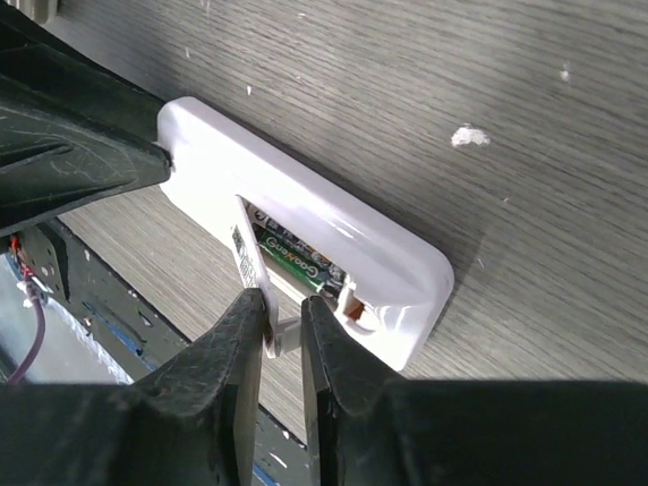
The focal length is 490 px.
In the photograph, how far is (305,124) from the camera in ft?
0.546

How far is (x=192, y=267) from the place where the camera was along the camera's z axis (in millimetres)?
258

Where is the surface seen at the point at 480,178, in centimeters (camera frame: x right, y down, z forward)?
(4.2, -1.7, 13.6)

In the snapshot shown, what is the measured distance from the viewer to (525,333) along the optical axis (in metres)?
0.148

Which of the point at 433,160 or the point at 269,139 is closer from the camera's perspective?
the point at 433,160

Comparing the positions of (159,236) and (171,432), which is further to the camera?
(159,236)

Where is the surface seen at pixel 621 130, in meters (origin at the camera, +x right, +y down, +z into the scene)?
(0.065, -0.025, 0.111)

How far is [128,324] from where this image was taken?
35.4 centimetres

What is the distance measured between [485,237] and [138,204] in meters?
0.195

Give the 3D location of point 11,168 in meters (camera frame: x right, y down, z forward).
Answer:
(-0.111, -0.026, 0.165)

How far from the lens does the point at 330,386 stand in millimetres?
75

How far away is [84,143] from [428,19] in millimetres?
121

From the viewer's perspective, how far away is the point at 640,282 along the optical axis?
122mm

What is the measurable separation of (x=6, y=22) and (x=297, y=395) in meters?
0.202

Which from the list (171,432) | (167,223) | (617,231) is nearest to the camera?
(171,432)

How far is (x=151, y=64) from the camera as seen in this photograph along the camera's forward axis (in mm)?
206

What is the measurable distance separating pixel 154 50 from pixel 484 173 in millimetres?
145

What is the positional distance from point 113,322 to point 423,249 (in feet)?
0.975

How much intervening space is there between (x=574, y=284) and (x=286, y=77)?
0.107 metres

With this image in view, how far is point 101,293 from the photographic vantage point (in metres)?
0.361

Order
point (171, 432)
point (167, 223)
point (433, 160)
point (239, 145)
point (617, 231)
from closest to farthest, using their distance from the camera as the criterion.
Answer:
point (171, 432)
point (617, 231)
point (433, 160)
point (239, 145)
point (167, 223)

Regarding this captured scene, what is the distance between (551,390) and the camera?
0.115ft

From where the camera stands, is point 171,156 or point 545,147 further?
point 171,156
